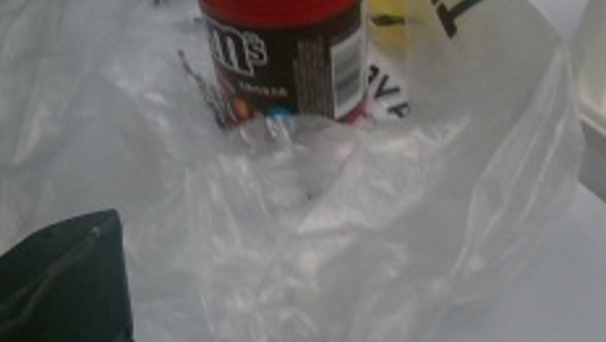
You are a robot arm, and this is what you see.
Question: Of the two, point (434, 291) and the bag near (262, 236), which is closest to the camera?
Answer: In the comparison between point (434, 291) and the bag near (262, 236), the closer to the camera is point (434, 291).

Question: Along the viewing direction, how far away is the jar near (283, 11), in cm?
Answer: The estimated depth of the jar near (283, 11) from the camera is 19.6 cm.

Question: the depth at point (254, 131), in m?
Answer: Point (254, 131) has a depth from the camera of 0.200 m.

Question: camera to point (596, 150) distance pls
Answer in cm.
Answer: From the viewpoint of this photo, point (596, 150) is 20.3 cm away.

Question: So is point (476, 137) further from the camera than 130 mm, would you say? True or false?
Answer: True

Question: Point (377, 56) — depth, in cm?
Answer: Point (377, 56) is at a depth of 27.6 cm.

